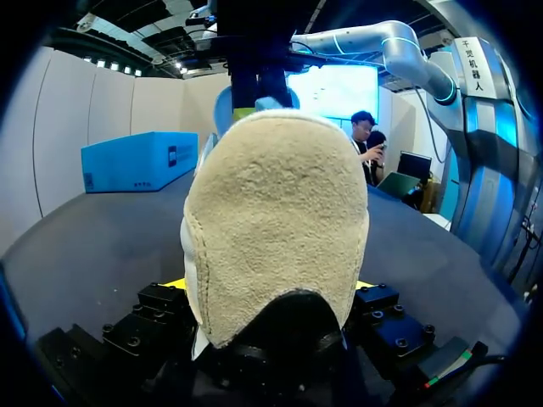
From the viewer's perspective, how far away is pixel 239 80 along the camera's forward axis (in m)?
0.12

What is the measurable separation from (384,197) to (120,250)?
0.59m

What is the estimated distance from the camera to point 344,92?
1478mm

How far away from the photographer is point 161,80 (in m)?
1.76

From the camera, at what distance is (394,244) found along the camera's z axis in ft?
0.69

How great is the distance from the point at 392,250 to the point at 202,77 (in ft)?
9.74

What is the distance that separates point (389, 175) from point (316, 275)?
3.408ft

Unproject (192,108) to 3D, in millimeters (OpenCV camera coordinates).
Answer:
(-1155, -1466, 2194)

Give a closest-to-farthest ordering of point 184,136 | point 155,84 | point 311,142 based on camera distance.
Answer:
point 311,142 → point 184,136 → point 155,84

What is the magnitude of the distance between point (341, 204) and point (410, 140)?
3246mm

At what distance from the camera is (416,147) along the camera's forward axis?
7.046 ft

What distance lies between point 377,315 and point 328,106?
2029 millimetres

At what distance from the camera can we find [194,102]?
2.16 meters

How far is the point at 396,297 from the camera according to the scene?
0.06 metres

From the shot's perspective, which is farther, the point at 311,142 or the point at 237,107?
the point at 237,107

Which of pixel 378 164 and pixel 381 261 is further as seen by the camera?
pixel 378 164

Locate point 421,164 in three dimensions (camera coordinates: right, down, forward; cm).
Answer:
(196.9, -56.8, 166.5)

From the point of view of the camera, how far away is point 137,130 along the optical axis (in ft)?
5.96

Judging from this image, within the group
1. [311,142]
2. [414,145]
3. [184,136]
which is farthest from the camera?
[414,145]

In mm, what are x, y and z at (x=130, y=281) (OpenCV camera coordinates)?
(-129, 68, 118)

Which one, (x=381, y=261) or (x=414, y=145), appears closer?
(x=381, y=261)

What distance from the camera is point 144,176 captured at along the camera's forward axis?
0.34m

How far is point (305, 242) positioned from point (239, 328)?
0.04 meters
